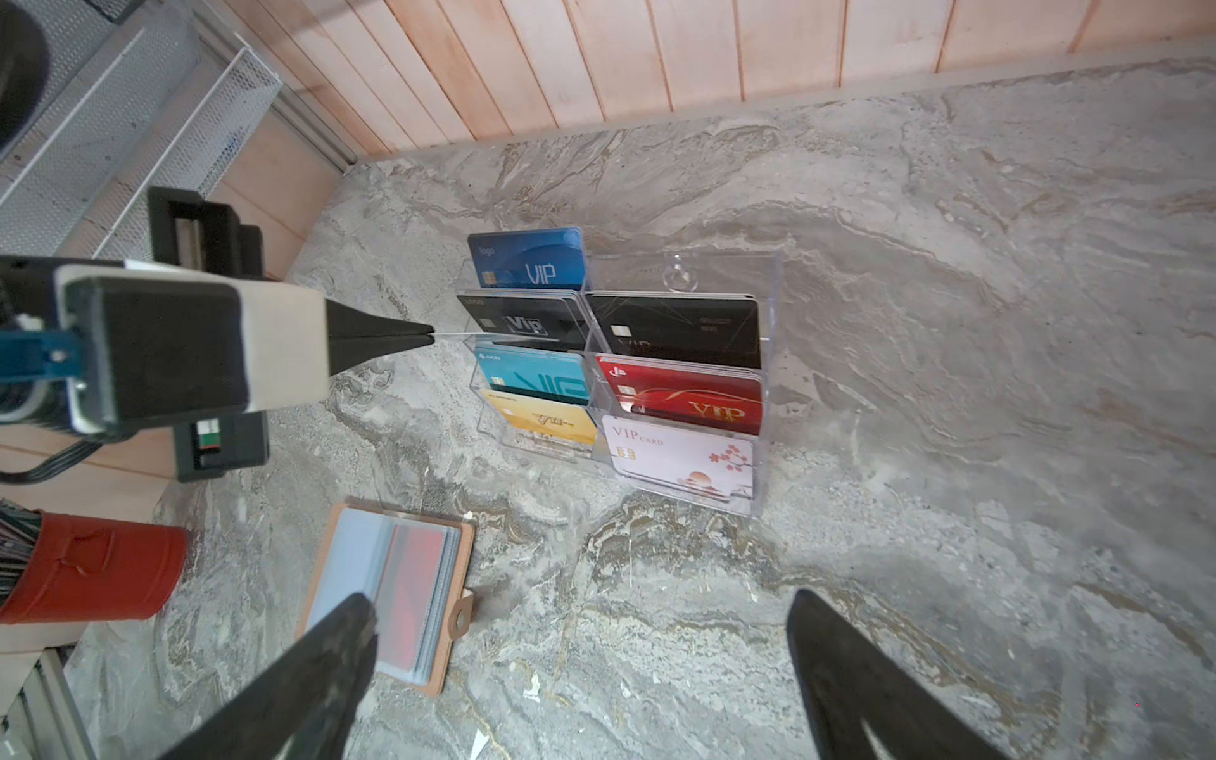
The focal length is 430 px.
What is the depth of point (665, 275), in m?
0.33
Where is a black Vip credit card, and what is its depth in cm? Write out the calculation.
Pixel: (681, 328)
Edge pixels: (601, 327), (759, 332)
Apparent span = √((759 − 601)² + (332 − 327)²) = 158 px
Physical span ≈ 8.7 cm
Distance = focal length × physical span / apparent span = 430 × 8.7 / 158 = 23.7 cm
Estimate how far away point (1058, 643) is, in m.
0.18
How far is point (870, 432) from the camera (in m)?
0.24
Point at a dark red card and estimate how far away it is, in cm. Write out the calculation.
Pixel: (707, 399)
Edge pixels: (609, 383), (762, 407)
Apparent span = √((762 − 609)² + (407 − 383)²) = 155 px
Physical span ≈ 8.5 cm
Distance = focal length × physical span / apparent span = 430 × 8.5 / 155 = 23.6 cm
